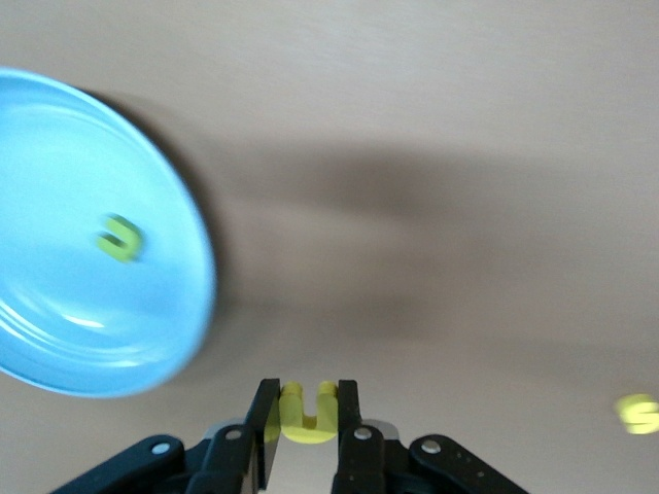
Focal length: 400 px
How far would I have to move to get from the spot at (583, 290) to the spot at (426, 360) in a straight line in cm? Digits only.
10.0

Seen from the camera, which is farther off, the spot at (482, 475) or the spot at (583, 290)?
spot at (583, 290)

What's the camera's distance to the spot at (135, 220) in cm? Digits only.
23.6

what is distance of the spot at (426, 360) to the camera
I need it in cm. Digits only.
25.5

The spot at (141, 65) and the blue plate at (62, 309): which one is nearer to the camera?
spot at (141, 65)

The spot at (321, 36) is how far from the camera in cm? Digits only.
19.6

the depth at the spot at (367, 276) in cm? Digits only.
23.8

